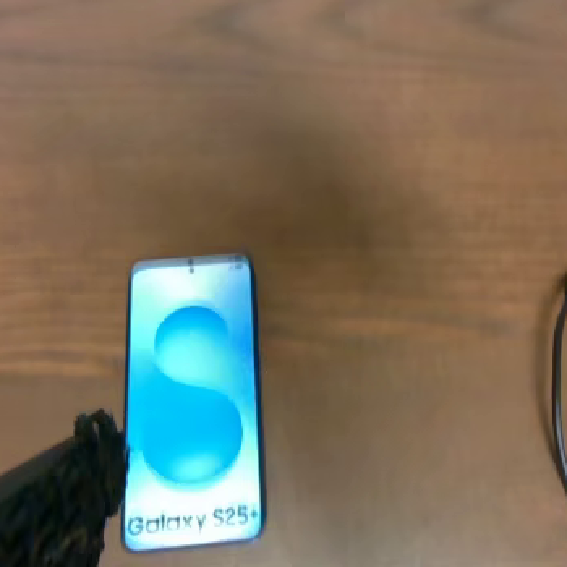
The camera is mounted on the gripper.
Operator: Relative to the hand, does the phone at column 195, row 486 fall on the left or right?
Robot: left
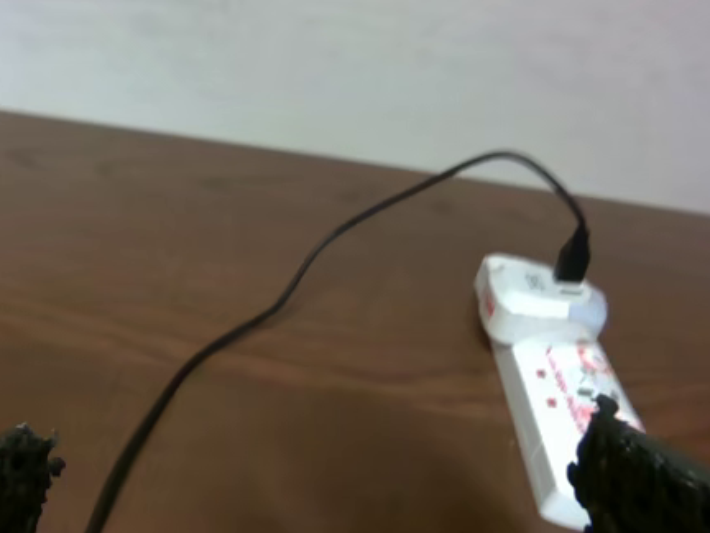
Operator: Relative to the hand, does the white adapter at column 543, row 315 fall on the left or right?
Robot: right
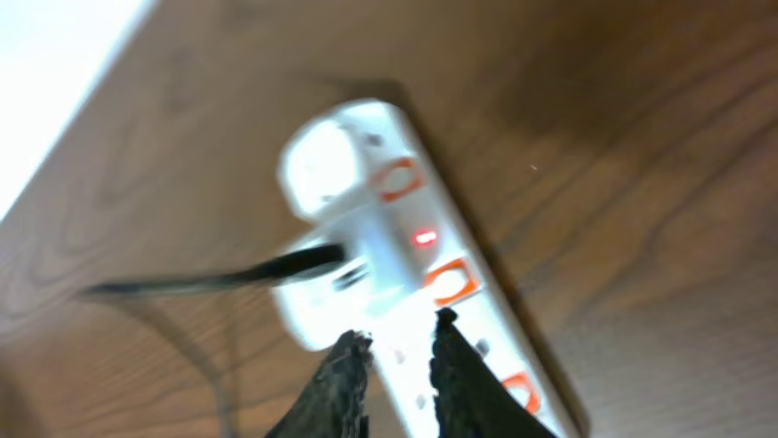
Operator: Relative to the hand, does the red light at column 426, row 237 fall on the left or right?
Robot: right
